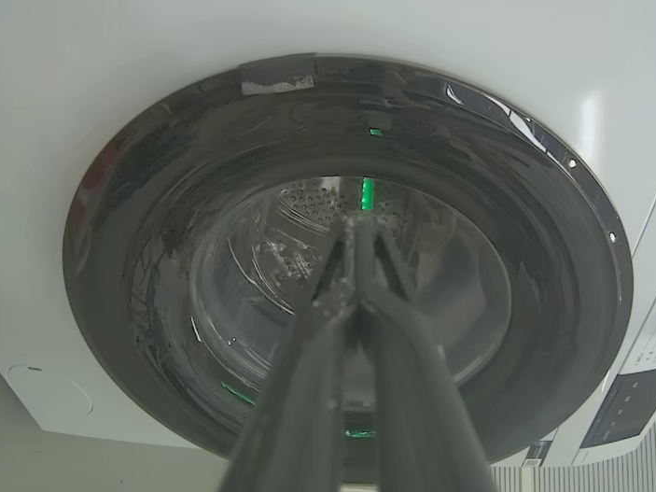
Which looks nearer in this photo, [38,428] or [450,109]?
[450,109]

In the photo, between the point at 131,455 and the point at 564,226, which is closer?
the point at 564,226

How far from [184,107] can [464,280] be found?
0.974ft

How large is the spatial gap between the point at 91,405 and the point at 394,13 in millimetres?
631

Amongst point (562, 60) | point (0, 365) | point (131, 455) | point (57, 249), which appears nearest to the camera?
point (562, 60)

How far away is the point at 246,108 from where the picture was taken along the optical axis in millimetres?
309

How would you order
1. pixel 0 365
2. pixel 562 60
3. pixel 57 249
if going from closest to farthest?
pixel 562 60 → pixel 57 249 → pixel 0 365

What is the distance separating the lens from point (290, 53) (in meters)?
0.31

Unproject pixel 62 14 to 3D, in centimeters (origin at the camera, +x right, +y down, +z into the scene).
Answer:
(-18.8, -16.3, 31.9)

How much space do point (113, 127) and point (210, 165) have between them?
0.291ft

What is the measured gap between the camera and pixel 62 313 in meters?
0.53

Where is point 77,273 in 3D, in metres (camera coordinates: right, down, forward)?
(-0.215, 0.022, 0.415)

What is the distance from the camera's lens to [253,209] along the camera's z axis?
0.43m

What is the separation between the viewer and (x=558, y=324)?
40.2 cm

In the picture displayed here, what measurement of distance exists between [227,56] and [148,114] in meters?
0.07

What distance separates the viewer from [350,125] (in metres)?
0.31

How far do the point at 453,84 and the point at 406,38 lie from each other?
0.148ft

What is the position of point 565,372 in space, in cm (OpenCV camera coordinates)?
(22.6, 12.2, 42.8)

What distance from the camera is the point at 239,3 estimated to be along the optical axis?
0.29 m

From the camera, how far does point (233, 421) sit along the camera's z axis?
529mm

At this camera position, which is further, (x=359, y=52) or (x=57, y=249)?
(x=57, y=249)

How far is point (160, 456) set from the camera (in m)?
1.11

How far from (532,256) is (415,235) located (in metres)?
0.11
